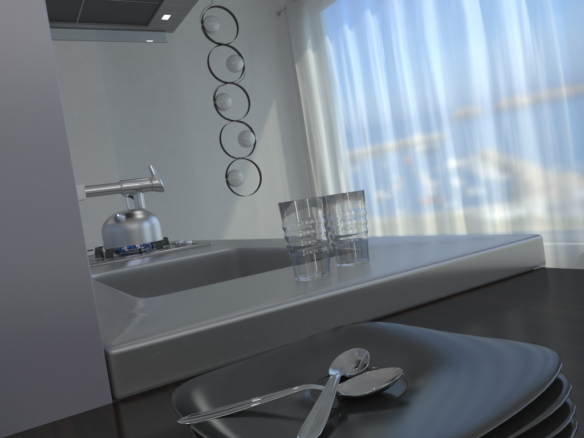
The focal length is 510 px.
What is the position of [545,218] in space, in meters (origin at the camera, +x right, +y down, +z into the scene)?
(1.57, -0.01, 3.13)

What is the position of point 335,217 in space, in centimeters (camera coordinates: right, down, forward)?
(7, 0, 81)

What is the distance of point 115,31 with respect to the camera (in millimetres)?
2581

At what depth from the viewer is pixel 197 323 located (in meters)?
0.57

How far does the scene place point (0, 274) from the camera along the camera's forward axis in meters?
0.47

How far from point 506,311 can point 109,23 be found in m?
2.48

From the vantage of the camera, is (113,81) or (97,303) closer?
(97,303)

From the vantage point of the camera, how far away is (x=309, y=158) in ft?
17.9

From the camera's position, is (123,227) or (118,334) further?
(123,227)

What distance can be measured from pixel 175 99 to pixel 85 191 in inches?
159

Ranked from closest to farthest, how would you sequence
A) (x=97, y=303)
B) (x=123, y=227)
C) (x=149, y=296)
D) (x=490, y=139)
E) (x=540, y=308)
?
(x=540, y=308), (x=97, y=303), (x=149, y=296), (x=123, y=227), (x=490, y=139)

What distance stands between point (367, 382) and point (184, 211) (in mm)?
4707

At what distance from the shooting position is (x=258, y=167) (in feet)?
15.1

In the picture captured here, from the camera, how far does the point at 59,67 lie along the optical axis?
3639 millimetres

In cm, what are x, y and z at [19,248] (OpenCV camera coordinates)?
(-26, 3, 48)

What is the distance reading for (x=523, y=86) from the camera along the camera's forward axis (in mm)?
3160

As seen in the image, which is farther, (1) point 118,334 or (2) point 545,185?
(2) point 545,185

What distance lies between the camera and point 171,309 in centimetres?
67

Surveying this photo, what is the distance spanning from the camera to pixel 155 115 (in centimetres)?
483

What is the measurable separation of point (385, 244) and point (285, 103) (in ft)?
15.4

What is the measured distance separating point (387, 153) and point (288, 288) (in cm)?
384

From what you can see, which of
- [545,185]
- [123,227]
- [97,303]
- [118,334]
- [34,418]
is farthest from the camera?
[545,185]

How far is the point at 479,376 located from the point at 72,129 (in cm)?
383
